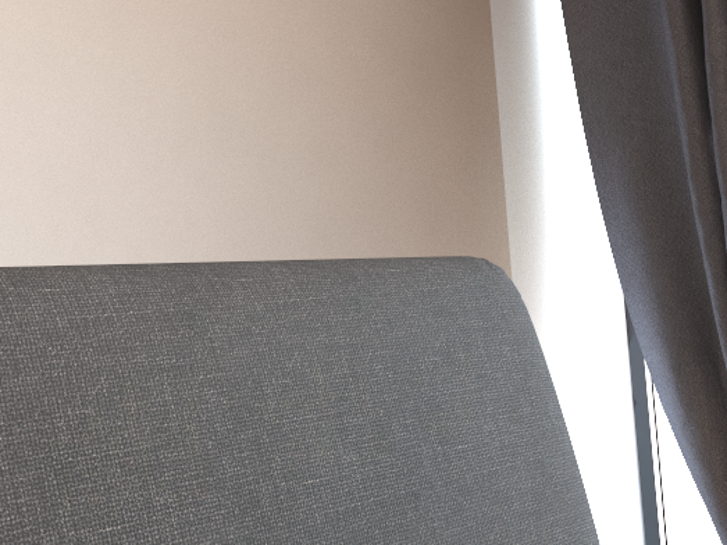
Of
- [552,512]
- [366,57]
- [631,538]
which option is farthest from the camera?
[631,538]

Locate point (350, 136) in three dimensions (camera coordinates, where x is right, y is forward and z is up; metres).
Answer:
(-0.02, 2.33, 0.26)

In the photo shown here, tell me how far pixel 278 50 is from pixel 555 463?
5.44 feet

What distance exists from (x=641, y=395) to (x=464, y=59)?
98cm

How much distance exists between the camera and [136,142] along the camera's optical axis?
1.96 m

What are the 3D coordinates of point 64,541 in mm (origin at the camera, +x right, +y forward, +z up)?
(-107, 458, -97)

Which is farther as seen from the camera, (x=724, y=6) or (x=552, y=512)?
(x=724, y=6)

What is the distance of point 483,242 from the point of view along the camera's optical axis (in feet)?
8.59

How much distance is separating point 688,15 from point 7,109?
5.02 ft

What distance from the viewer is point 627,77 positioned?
2.84 metres

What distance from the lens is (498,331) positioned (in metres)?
0.66

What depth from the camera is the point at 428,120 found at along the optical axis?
8.25 ft

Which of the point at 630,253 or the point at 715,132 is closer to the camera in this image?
the point at 715,132

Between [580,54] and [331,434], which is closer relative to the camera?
[331,434]

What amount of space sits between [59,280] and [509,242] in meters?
2.23

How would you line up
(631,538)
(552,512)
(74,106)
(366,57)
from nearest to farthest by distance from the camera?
(552,512) < (74,106) < (366,57) < (631,538)

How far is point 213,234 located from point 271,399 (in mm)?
1545

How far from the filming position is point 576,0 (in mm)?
2881

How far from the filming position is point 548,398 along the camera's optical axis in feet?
2.18

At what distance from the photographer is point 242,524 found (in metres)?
0.51

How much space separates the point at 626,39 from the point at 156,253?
4.58 ft

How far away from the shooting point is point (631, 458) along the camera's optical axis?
3001mm

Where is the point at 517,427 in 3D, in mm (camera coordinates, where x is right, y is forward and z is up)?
(81, 638, -81)
